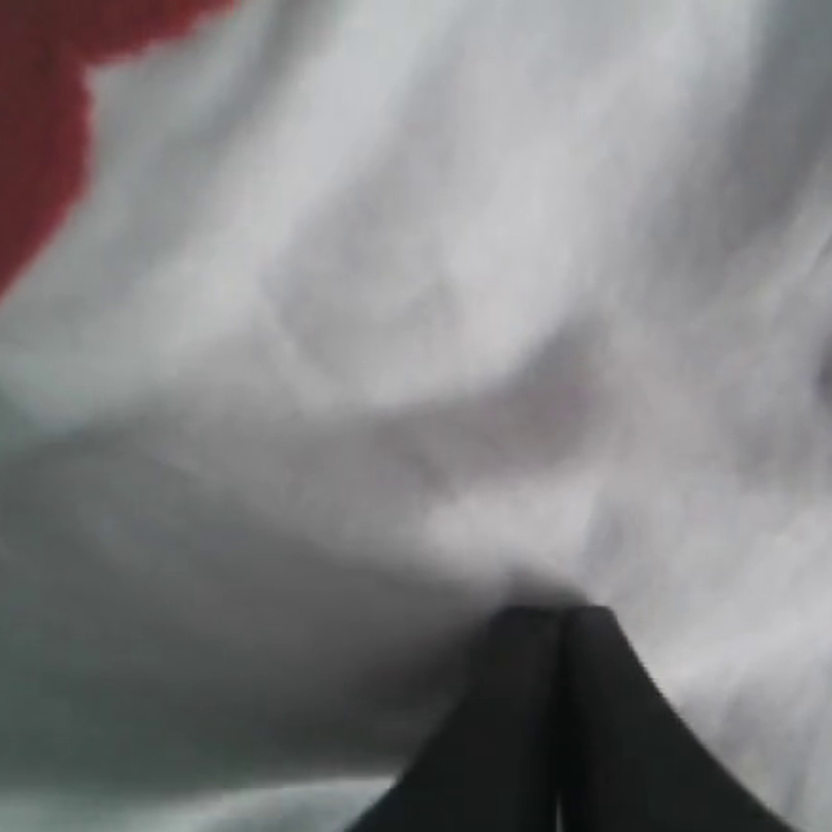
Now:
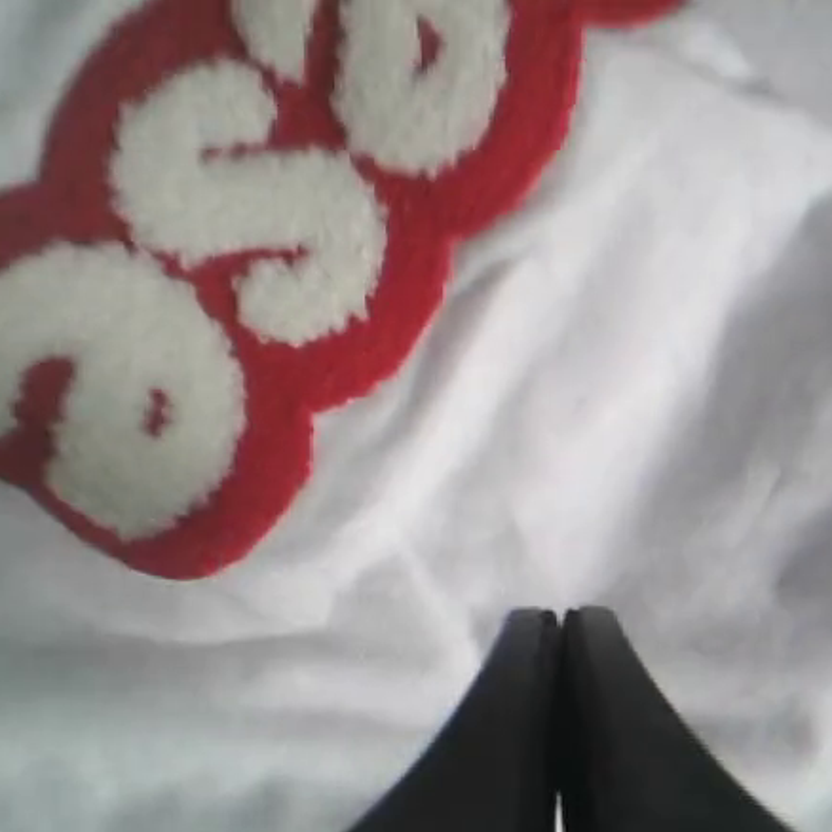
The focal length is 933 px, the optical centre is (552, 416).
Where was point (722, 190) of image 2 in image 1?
out of view
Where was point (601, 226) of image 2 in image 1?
out of view
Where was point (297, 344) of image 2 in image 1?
out of view
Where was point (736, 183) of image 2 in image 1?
out of view
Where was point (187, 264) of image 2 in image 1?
out of view
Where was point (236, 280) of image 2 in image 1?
out of view
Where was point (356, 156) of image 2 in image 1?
out of view
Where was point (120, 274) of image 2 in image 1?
out of view
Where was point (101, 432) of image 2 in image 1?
out of view
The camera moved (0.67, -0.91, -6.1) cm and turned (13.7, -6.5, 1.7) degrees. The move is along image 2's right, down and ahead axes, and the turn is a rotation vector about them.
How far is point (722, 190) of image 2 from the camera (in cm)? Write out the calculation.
Same point in image 1: out of view, so can't triangulate
Depth ~ 17.6 cm
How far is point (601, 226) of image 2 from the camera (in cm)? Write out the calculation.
Same point in image 1: out of view, so can't triangulate
Depth ~ 16.8 cm
